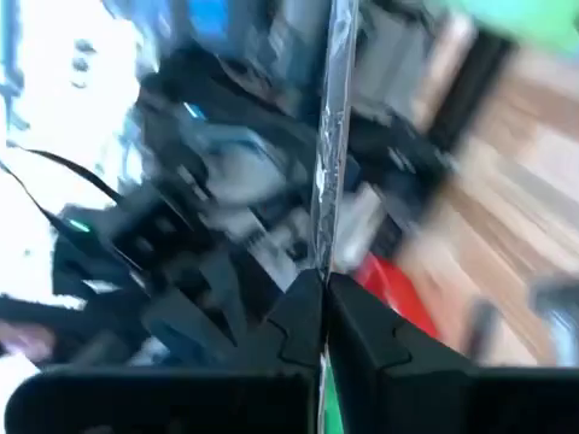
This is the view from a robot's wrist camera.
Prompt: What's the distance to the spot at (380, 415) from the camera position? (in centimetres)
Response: About 6.1 cm.

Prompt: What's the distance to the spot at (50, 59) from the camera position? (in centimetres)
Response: About 362.8 cm.

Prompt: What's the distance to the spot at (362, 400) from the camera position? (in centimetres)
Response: About 6.9 cm.

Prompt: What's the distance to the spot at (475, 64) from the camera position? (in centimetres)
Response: About 50.3 cm.

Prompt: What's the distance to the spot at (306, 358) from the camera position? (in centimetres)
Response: About 6.0 cm.

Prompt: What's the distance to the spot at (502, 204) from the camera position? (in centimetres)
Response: About 42.8 cm.

